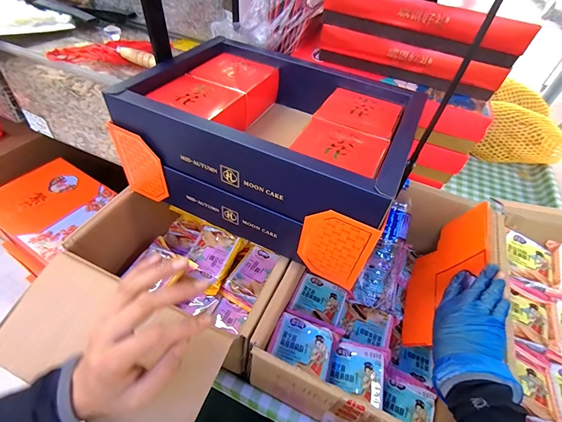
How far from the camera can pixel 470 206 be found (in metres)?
0.53

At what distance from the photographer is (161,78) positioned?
41.8 cm

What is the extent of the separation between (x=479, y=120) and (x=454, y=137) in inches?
1.61

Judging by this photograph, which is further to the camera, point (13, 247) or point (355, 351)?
point (13, 247)

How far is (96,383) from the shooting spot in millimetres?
225

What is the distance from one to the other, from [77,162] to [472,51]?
120.0 cm

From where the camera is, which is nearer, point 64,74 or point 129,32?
point 64,74

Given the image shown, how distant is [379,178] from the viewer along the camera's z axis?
0.30 m

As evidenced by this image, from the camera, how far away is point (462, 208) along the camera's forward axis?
0.54 meters

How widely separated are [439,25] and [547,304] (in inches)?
18.23

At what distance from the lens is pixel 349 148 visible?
0.36 m

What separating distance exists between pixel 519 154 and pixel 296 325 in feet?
2.82

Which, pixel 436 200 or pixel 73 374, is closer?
pixel 73 374

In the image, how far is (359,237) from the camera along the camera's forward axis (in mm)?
328

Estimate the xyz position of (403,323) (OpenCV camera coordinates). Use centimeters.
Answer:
(21.1, 19.3, 52.2)

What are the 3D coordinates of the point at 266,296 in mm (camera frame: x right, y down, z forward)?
(-18, 108, 381)

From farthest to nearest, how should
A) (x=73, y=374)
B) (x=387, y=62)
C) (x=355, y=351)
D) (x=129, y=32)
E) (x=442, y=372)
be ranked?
1. (x=129, y=32)
2. (x=387, y=62)
3. (x=355, y=351)
4. (x=442, y=372)
5. (x=73, y=374)

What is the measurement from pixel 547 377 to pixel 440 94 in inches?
17.72

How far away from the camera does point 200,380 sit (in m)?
0.32

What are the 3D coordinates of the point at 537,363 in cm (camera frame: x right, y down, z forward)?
(38.2, 22.7, 45.1)

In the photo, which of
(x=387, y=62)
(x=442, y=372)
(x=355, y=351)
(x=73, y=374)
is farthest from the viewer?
(x=387, y=62)

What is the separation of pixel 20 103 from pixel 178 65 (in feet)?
1.48

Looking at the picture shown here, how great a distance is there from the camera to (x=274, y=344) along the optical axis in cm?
42.2
